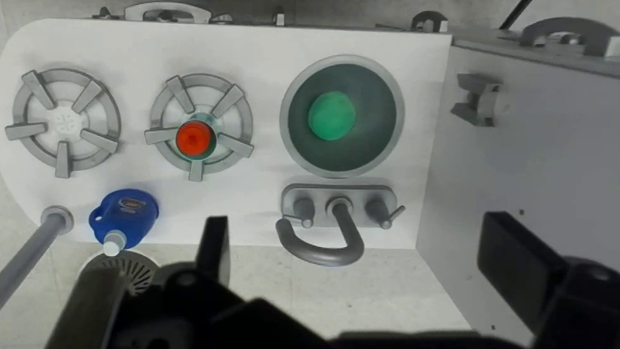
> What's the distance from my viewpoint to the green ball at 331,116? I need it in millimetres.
618 mm
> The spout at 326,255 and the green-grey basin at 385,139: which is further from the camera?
the green-grey basin
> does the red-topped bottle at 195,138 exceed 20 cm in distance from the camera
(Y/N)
Y
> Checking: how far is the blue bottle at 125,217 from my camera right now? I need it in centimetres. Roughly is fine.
58 cm
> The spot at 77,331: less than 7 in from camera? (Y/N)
Y
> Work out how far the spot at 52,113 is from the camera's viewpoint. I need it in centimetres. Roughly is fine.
57 cm
